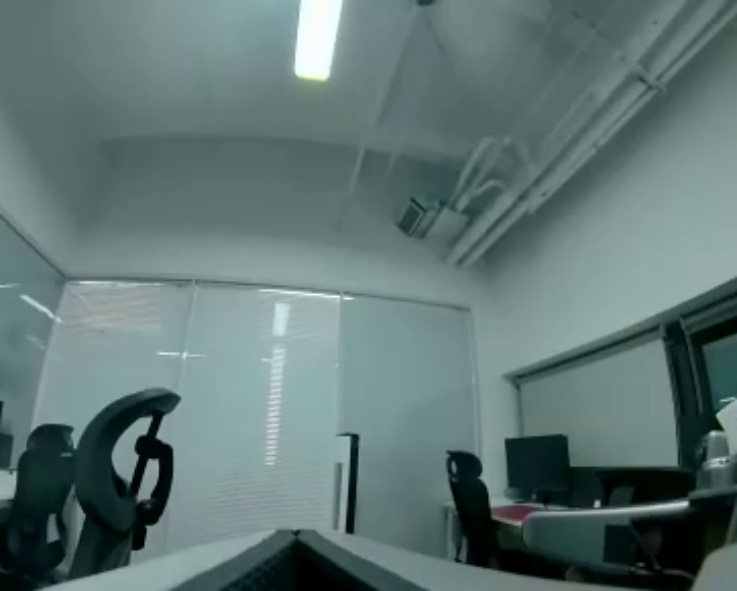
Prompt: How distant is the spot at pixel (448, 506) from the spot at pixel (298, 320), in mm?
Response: 1856 mm

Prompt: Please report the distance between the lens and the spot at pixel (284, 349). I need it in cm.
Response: 223.4 cm

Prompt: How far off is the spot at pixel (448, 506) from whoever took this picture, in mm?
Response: 1987 mm

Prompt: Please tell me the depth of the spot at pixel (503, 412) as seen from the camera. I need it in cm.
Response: 255.1 cm

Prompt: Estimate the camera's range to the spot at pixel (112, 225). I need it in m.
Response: 2.295 m

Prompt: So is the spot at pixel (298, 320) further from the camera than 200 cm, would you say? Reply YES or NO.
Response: YES

